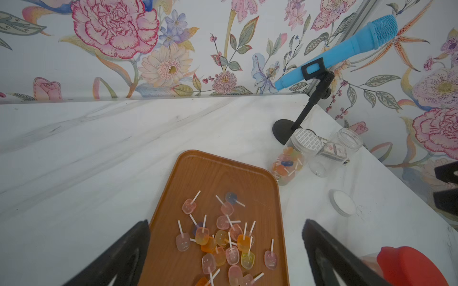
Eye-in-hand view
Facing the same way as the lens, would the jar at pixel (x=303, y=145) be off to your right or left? right
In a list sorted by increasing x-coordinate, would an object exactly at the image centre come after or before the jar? before
